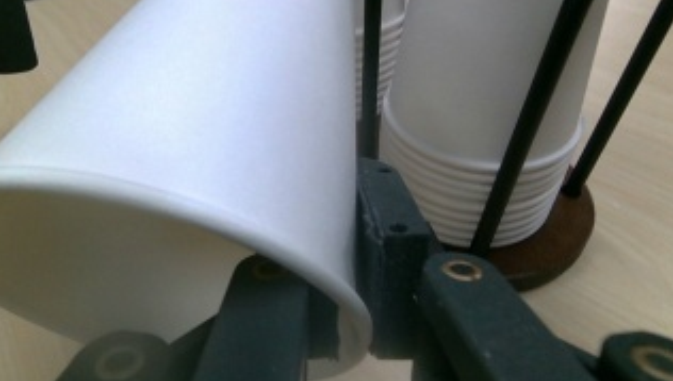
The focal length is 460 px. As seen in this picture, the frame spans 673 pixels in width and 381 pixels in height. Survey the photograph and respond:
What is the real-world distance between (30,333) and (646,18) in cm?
46.3

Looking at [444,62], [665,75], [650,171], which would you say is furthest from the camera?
[665,75]

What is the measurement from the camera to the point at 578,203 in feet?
0.699

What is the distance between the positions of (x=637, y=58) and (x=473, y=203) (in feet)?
0.260

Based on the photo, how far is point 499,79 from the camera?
0.145 metres

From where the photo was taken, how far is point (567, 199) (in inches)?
8.46

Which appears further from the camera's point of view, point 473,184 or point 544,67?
point 473,184

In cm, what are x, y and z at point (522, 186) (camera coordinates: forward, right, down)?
(17.1, 6.6, -0.2)

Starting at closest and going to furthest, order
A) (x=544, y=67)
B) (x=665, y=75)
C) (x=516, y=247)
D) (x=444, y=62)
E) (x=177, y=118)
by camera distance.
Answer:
1. (x=177, y=118)
2. (x=544, y=67)
3. (x=444, y=62)
4. (x=516, y=247)
5. (x=665, y=75)

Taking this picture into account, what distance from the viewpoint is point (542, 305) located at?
18.9 centimetres

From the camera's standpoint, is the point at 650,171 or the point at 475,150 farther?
the point at 650,171

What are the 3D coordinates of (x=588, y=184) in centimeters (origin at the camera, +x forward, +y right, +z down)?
(23.9, 12.4, -0.4)

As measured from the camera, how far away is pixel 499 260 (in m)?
0.189

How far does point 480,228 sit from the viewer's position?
0.176 m

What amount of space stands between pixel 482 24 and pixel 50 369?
0.618 feet

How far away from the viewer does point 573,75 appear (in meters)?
0.151

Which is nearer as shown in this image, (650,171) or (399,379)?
(399,379)

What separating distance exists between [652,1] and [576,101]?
0.334m

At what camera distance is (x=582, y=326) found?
183 millimetres

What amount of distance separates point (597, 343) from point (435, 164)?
8.8 cm

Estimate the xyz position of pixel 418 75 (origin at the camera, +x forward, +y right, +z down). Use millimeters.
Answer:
(163, 28, -40)

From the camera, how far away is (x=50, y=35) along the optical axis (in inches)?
14.39
